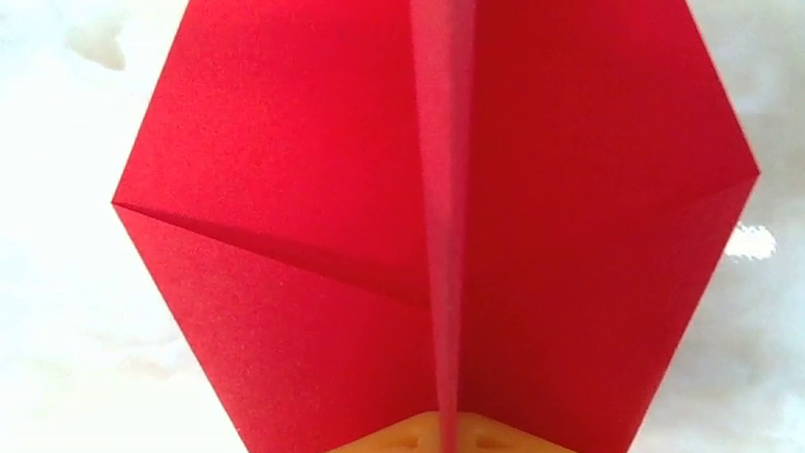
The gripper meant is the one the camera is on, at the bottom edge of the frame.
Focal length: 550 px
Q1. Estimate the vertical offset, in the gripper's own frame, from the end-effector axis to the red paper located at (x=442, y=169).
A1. Up 3.6 cm.

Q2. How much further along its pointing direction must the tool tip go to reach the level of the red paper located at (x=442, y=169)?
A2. Approx. 3.3 cm.

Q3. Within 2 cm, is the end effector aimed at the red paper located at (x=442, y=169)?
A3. No.

